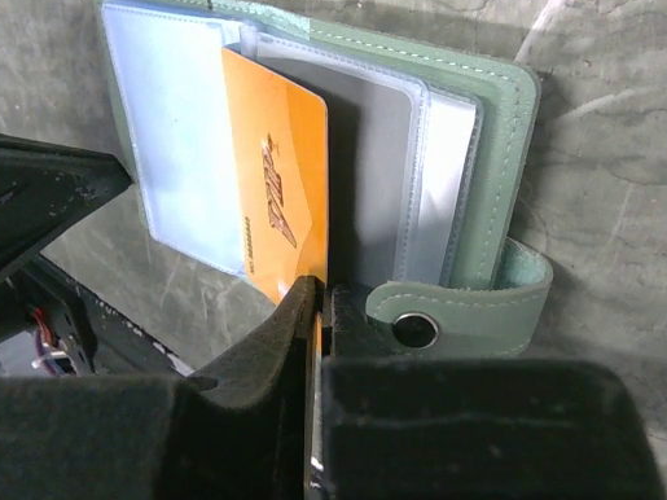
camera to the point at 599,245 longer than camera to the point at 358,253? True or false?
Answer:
false
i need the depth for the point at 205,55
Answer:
I'd say 14.6 centimeters.
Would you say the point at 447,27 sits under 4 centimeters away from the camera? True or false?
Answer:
false
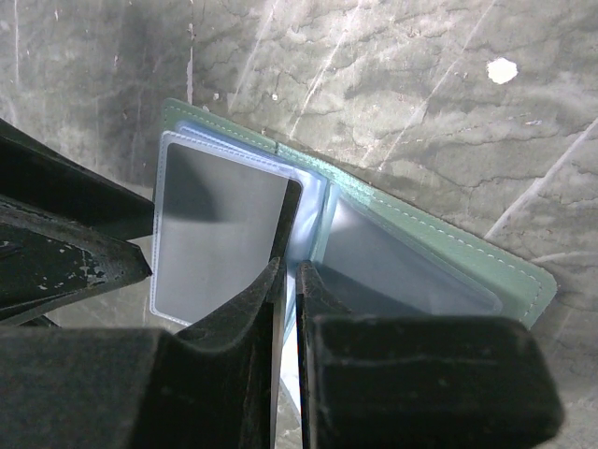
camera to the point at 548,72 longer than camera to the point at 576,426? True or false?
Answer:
false
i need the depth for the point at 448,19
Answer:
I'd say 10.4 centimeters.
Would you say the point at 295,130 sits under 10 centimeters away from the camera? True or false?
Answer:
false
